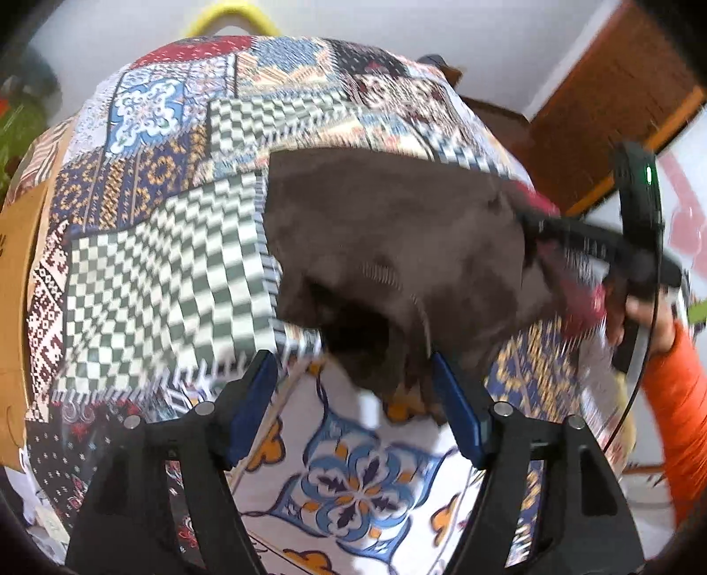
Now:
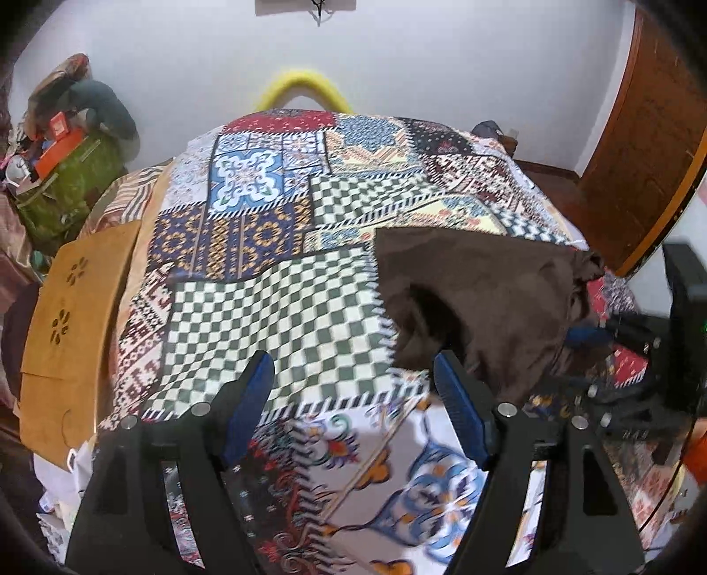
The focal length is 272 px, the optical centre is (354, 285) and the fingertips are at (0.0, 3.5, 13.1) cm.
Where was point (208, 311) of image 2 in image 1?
[101, 268]
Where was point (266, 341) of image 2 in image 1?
[150, 295]
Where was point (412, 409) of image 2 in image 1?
[303, 374]
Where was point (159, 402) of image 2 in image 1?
[62, 382]
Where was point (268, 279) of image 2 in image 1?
[156, 222]
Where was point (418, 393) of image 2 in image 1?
[307, 354]
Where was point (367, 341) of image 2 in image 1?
[246, 286]
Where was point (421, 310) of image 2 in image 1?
[320, 247]
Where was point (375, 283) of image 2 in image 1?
[262, 214]
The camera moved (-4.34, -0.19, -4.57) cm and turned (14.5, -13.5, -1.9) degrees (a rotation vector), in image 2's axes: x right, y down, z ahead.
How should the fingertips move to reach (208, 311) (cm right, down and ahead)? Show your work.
In image 1: (101, 268)
Lens distortion: too large to triangulate
Depth by eye ≈ 31.4 cm
Right of the camera ≈ -18.9 cm
Down from the camera ≈ 3.3 cm
From the fingertips = (right, down, depth) − fingertips = (-18.9, 3.3, 31.4) − (0.0, 3.5, 13.1) = (-18.9, -0.2, 18.3) cm
Is that point where the fingertips would close? no
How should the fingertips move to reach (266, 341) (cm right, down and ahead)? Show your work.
In image 1: (150, 295)
Lens distortion: too large to triangulate
Depth by eye ≈ 26.9 cm
Right of the camera ≈ -9.2 cm
Down from the camera ≈ 5.8 cm
From the fingertips = (right, down, depth) − fingertips = (-9.2, 5.8, 26.9) − (0.0, 3.5, 13.1) = (-9.2, 2.3, 13.8) cm
Is that point where the fingertips would close? no
